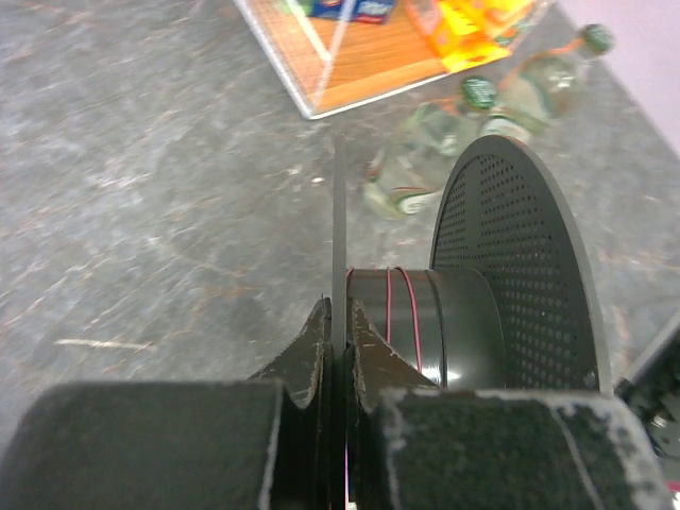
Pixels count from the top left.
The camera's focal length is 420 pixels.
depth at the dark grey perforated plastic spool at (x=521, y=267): 14.9 centimeters
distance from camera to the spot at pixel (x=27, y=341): 30.4 centimeters
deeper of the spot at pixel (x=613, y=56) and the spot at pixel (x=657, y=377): the spot at pixel (x=613, y=56)
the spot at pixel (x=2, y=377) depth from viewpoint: 29.4 centimeters
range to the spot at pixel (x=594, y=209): 51.1 centimeters
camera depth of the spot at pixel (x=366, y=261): 40.2 centimeters
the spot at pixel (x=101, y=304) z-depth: 32.6 centimeters
